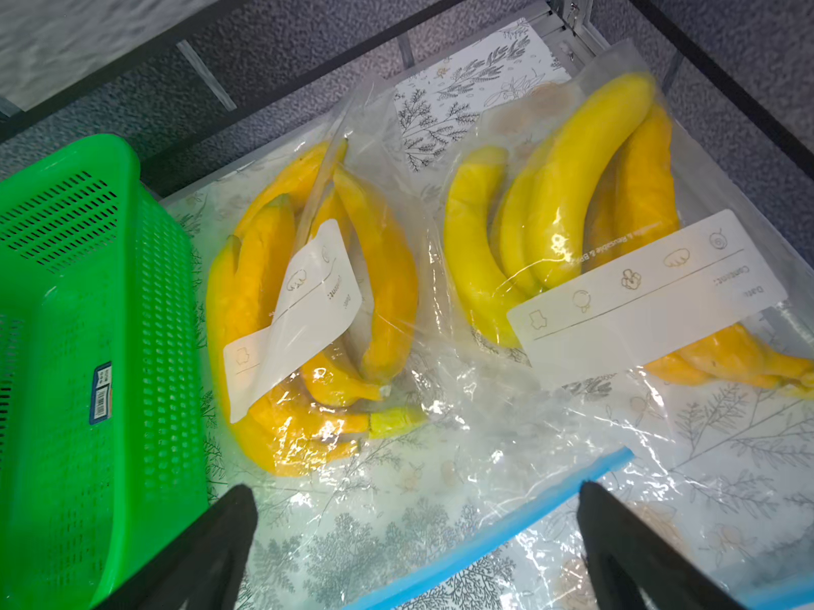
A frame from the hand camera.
**Question:** Suppose the picture is rotated 270 degrees counterclockwise. Is the banana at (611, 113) then in the bottom or top half?
**Answer:** Bottom

**Question:** If you pull the banana toward the centre of the photo, on which side of it are you, right or left?
**Answer:** Left

**Question:** Which of the banana or the blue zip strip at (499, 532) leaves more empty space between itself and the top of the image?
**Answer:** The blue zip strip

